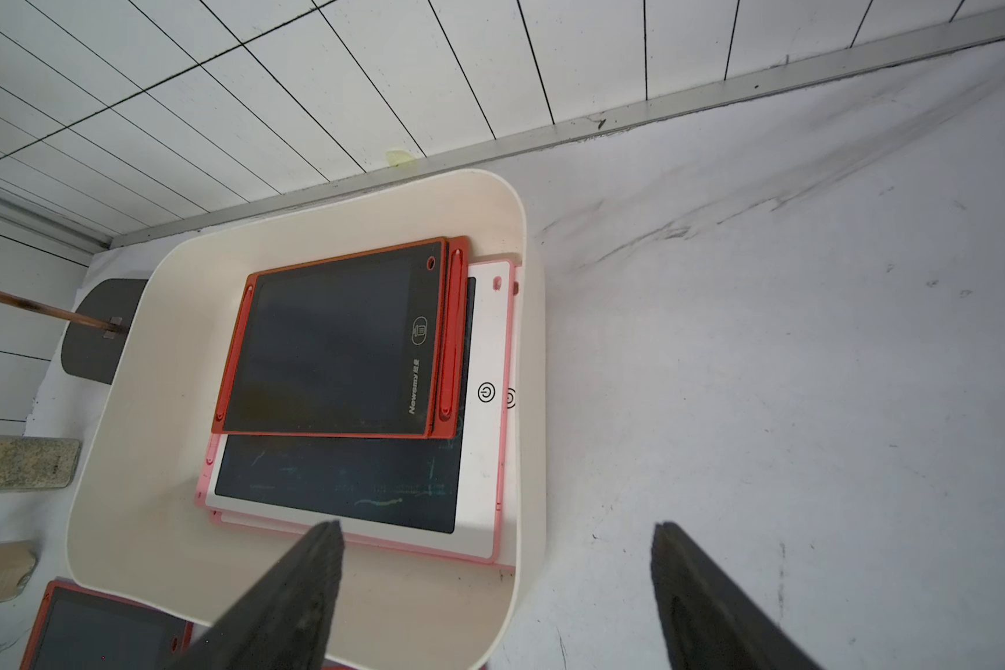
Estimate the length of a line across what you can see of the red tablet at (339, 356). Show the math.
Actual size ≈ 14.4 cm
Opposite edges: (338, 436), (342, 256)
Size in pixels = √((342 - 338)² + (436 - 256)²) = 180 px
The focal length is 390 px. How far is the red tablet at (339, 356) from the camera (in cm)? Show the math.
Distance from the camera = focal length · actual size / size in pixels = 390 · 14.4 / 180 = 31.2 cm
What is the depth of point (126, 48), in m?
0.31
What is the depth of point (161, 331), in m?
0.36
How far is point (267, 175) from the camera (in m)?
0.44
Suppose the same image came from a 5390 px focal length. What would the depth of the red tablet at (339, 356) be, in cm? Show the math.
Distance from the camera = focal length · actual size / size in pixels = 5390 · 14.4 / 180 = 431.2 cm
